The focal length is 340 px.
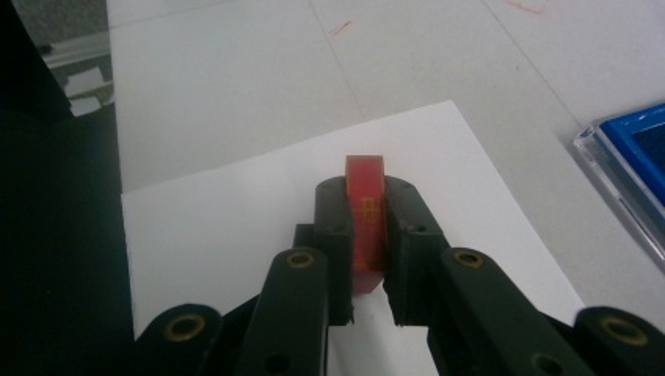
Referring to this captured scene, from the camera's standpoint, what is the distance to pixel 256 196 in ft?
0.455

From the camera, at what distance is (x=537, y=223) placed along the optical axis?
0.440 feet

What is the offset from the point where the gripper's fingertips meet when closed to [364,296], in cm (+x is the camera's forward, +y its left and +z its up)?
(0.9, -0.3, -3.2)

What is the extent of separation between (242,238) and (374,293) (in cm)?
5.4

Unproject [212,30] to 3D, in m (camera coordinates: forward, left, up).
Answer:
(0.179, 0.063, 0.083)

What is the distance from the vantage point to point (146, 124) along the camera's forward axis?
0.507 feet

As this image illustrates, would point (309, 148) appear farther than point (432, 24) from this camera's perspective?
No

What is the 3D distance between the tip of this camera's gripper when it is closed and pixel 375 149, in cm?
4.3

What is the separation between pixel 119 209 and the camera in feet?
0.451

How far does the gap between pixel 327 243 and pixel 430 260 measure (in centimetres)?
2.3

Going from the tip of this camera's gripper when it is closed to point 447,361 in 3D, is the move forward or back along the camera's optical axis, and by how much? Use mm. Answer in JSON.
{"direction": "back", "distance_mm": 46}

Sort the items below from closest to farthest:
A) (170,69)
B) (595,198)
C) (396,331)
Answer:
(396,331) < (595,198) < (170,69)

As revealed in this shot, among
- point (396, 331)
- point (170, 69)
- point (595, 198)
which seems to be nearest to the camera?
point (396, 331)

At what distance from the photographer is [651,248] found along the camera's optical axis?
129mm

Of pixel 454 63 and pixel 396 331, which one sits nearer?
pixel 396 331

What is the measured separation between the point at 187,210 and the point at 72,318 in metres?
0.053

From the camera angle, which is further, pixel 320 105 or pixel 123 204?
pixel 320 105

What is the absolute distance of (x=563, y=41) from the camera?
0.577ft

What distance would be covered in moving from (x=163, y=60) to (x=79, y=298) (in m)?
0.115

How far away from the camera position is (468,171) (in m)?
0.143

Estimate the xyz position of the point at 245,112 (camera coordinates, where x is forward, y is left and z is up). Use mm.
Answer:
(157, 40, 35)

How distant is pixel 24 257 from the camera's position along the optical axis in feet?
0.413

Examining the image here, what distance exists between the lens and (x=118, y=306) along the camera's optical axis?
122mm

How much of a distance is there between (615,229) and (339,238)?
0.404 ft

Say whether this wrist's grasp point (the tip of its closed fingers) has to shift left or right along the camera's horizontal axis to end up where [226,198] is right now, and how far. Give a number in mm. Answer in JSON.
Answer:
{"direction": "left", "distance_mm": 52}

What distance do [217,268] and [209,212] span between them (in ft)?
0.076

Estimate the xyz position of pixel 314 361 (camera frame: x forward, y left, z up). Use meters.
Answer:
(0.047, 0.002, -0.024)
